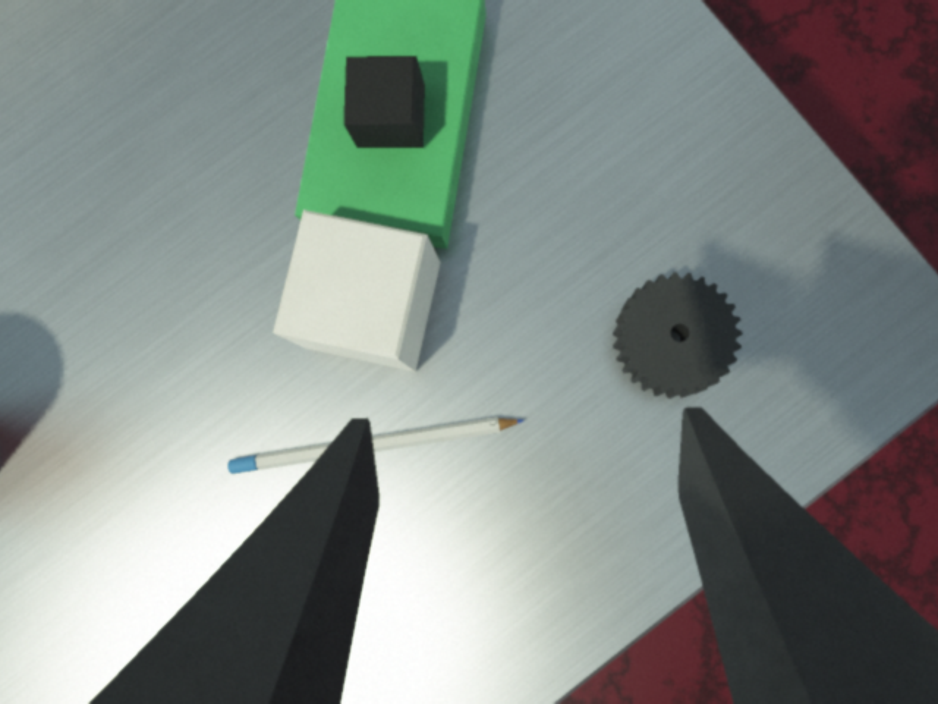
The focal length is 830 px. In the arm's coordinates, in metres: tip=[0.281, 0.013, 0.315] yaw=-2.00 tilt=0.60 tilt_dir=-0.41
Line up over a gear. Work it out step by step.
Gear: at (693, 327)
Where the gripper would land if it went straight down: (531, 455)
Error right in the image: about 0.071 m
Error up in the image: about 0.052 m
Image right, in the arm's axes = (cos(yaw), sin(yaw)) = (cos(-2.00), sin(-2.00)) = (-0.416, -0.909)
Image up, in the arm's axes = (-sin(yaw), cos(yaw)) = (0.909, -0.416)
Move = error right * image right + error up * image up = 0.071 * (-0.416, -0.909) + 0.052 * (0.909, -0.416) = (0.018, -0.086) m
Goal = tip + move = (0.281, 0.013) + (0.018, -0.086) = (0.299, -0.073) m
Distance to move = sqrt(0.018^2 + (-0.086)^2) = 0.088 m
Lined up before moving (within 0.02 m)? 0.088 >= 0.02, so no
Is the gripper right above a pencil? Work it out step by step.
Pencil: at (380, 443)
Where the gripper would land if it went straight down: (531, 455)
Error right in the image: about -0.067 m
Error up in the image: about 0.007 m
Image right, in the arm's axes = (cos(yaw), sin(yaw)) = (cos(-2.00), sin(-2.00)) = (-0.416, -0.909)
Image up, in the arm's axes = (-sin(yaw), cos(yaw)) = (0.909, -0.416)
Move = error right * image right + error up * image up = -0.067 * (-0.416, -0.909) + 0.007 * (0.909, -0.416) = (0.034, 0.058) m
Goal = tip + move = (0.281, 0.013) + (0.034, 0.058) = (0.315, 0.071) m
Distance to move = sqrt(0.034^2 + 0.058^2) = 0.067 m
Lined up (within 0.02 m)? 0.067 >= 0.02, so no
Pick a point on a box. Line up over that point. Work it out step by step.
Box: at (396, 172)
Where the gripper would land if it went straight down: (531, 455)
Error right in the image: about -0.056 m
Error up in the image: about 0.125 m
Image right, in the arm's axes = (cos(yaw), sin(yaw)) = (cos(-2.00), sin(-2.00)) = (-0.416, -0.909)
Image up, in the arm's axes = (-sin(yaw), cos(yaw)) = (0.909, -0.416)
Move = error right * image right + error up * image up = -0.056 * (-0.416, -0.909) + 0.125 * (0.909, -0.416) = (0.137, -0.001) m
Goal = tip + move = (0.281, 0.013) + (0.137, -0.001) = (0.418, 0.012) m
Distance to move = sqrt(0.137^2 + (-0.001)^2) = 0.137 m
Lined up before moving (within 0.02 m)? 0.137 >= 0.02, so no
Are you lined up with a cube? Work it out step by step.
Cube: at (358, 291)
Where the gripper would land if it went straight down: (531, 455)
Error right in the image: about -0.067 m
Error up in the image: about 0.067 m
Image right, in the arm's axes = (cos(yaw), sin(yaw)) = (cos(-2.00), sin(-2.00)) = (-0.416, -0.909)
Image up, in the arm's axes = (-sin(yaw), cos(yaw)) = (0.909, -0.416)
Move = error right * image right + error up * image up = -0.067 * (-0.416, -0.909) + 0.067 * (0.909, -0.416) = (0.089, 0.033) m
Goal = tip + move = (0.281, 0.013) + (0.089, 0.033) = (0.370, 0.046) m
Distance to move = sqrt(0.089^2 + 0.033^2) = 0.095 m
Lined up (within 0.02 m)? 0.095 >= 0.02, so no
